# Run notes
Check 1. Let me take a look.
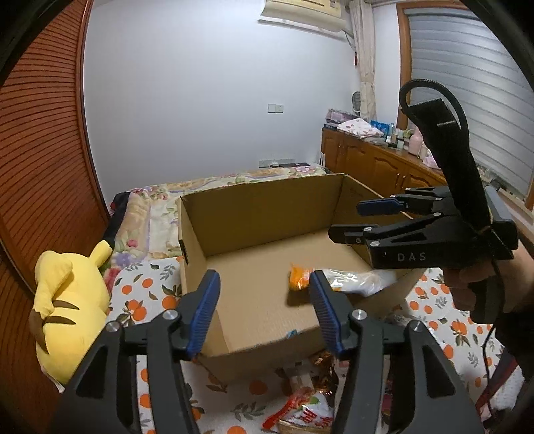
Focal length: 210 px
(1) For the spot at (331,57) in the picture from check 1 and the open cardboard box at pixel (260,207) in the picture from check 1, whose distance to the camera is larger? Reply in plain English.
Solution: Looks like the spot at (331,57) in the picture from check 1.
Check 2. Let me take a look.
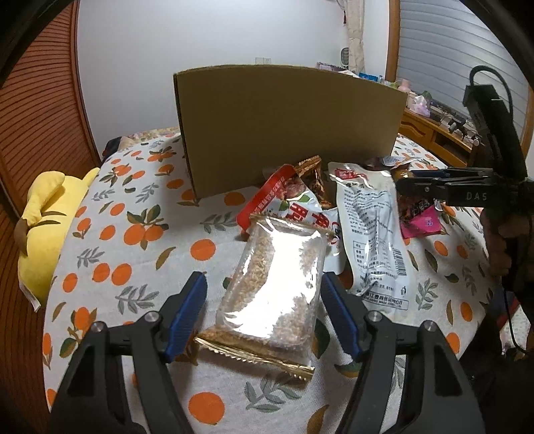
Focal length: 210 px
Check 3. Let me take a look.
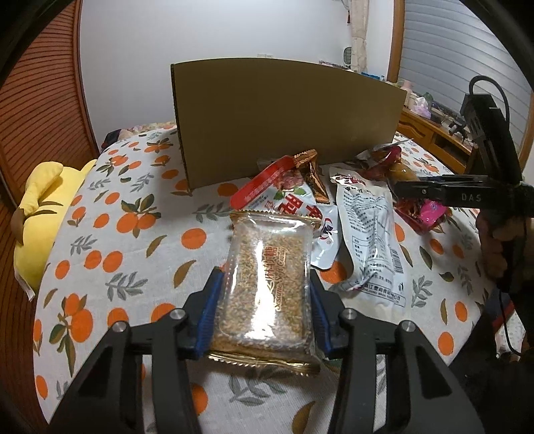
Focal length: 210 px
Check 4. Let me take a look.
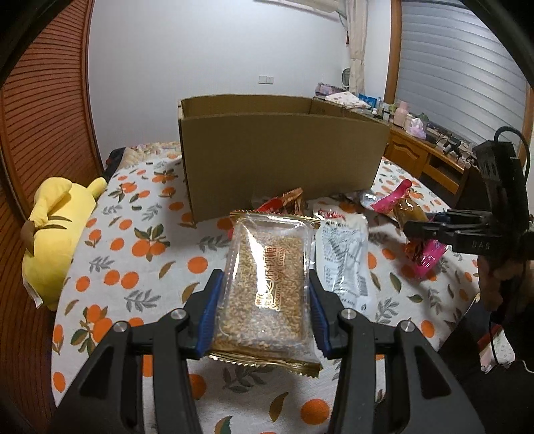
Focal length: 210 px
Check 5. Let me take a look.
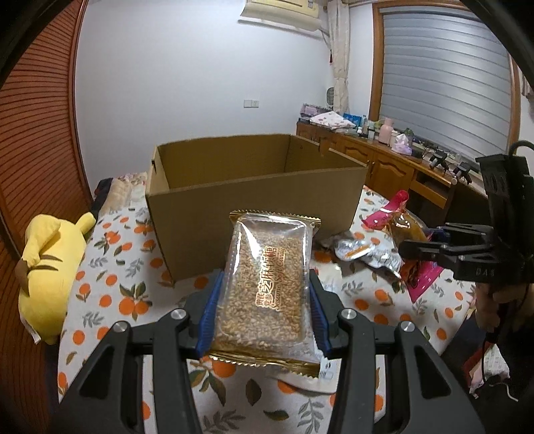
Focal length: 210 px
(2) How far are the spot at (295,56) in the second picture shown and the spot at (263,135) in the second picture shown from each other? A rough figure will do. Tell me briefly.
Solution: roughly 90 inches
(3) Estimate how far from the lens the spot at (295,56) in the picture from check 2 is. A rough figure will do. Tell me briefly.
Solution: Roughly 65 inches from the viewpoint.
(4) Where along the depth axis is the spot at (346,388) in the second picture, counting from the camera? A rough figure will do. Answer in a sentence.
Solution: I'd say 3 inches.
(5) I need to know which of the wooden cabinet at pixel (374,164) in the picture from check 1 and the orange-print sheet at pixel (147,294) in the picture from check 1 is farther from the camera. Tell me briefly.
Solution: The wooden cabinet, by depth.
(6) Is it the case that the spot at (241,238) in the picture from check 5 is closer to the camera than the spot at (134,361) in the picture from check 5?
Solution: No
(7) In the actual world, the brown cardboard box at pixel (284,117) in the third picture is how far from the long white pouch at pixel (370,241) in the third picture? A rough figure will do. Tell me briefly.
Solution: Looks like 5 inches.
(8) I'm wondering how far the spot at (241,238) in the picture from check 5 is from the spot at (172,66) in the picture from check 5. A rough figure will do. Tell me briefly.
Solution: Straight line: 83 inches.
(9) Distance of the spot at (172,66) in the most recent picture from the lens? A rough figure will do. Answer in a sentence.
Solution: Its depth is about 54 inches.
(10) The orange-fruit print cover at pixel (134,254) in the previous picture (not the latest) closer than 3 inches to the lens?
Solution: No
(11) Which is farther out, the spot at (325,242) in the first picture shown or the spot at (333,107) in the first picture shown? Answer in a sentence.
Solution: The spot at (333,107) in the first picture shown is more distant.
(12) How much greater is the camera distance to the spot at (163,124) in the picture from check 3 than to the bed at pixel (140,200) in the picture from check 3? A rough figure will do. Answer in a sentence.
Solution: The spot at (163,124) in the picture from check 3 is 37 inches farther back.
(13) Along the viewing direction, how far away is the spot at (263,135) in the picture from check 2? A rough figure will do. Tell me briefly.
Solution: Close to 7 inches.
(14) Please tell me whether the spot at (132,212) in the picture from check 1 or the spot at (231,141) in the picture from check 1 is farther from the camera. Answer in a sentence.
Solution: The spot at (231,141) in the picture from check 1 sits farther back.
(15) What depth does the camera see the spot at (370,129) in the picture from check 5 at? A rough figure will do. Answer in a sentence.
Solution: It's 64 inches away.
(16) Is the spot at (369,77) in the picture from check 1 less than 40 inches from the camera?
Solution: No
